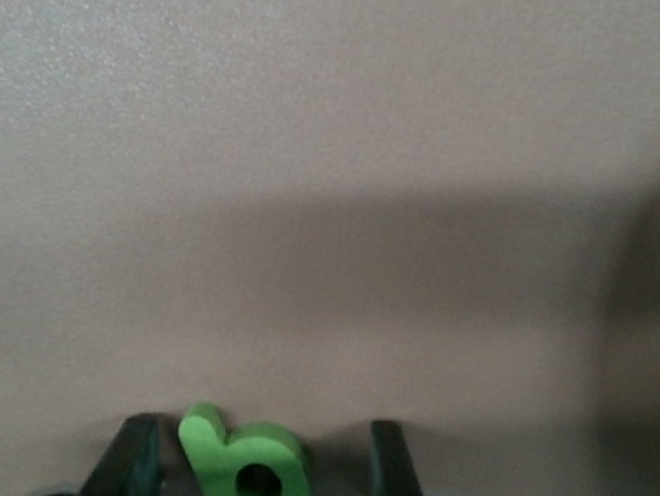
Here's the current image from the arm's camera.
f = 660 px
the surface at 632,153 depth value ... 14.5 centimetres.
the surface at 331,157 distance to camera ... 14.6 centimetres.
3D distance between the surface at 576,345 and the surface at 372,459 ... 5.3 centimetres.
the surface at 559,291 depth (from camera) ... 15.0 centimetres.
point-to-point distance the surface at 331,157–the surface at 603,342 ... 7.4 centimetres.
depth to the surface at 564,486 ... 15.6 centimetres.
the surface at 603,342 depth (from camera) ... 15.1 centimetres.
